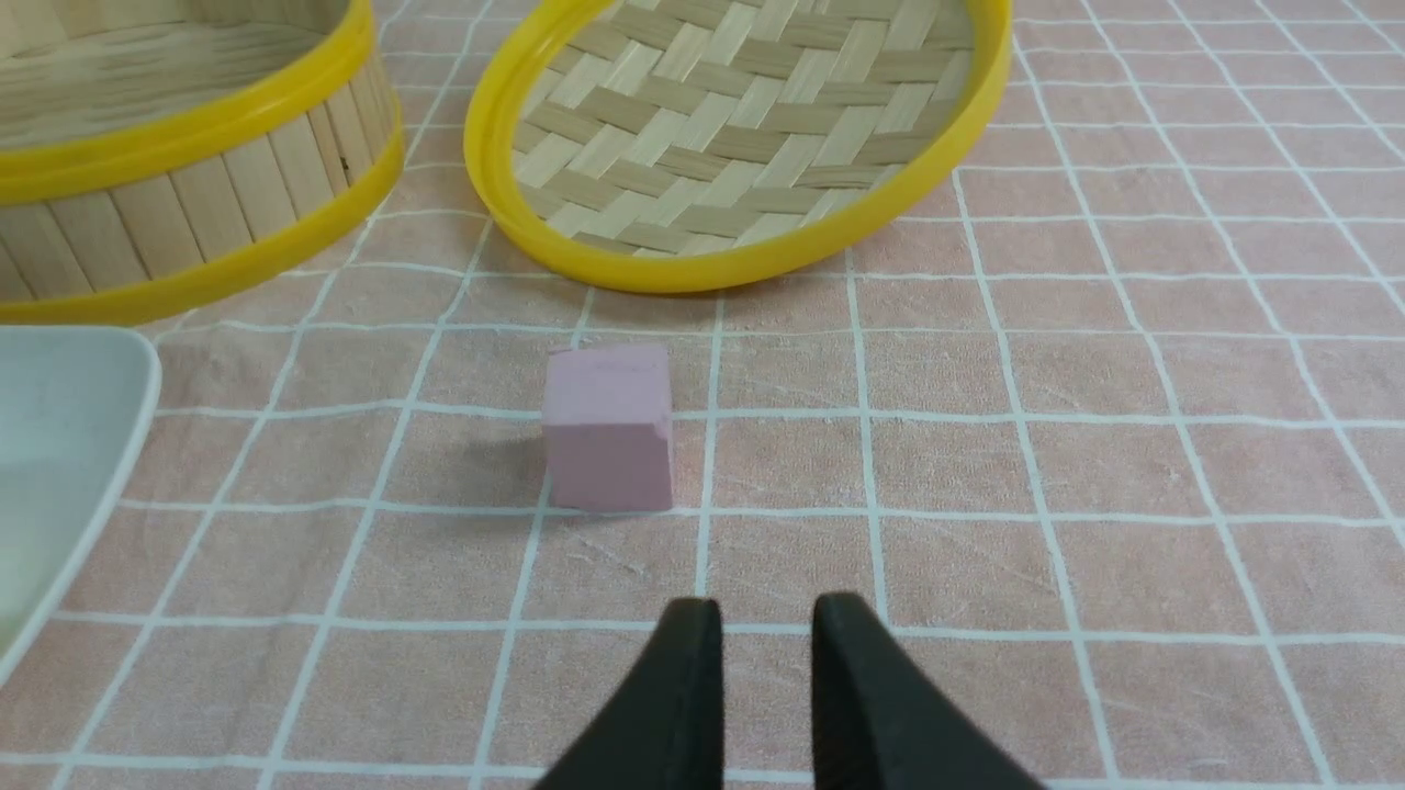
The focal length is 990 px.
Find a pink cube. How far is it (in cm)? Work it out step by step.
Location: (609, 427)
Endpoints: (607, 348), (607, 512)
Span in pixels = 512 − 348 = 164 px
True span ≈ 4.9 cm
Distance from the camera = focal length × true span / span in pixels = 990 × 4.9 / 164 = 29.6 cm
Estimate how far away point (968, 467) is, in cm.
30.6
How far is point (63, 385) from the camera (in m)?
0.320
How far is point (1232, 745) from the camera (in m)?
0.238
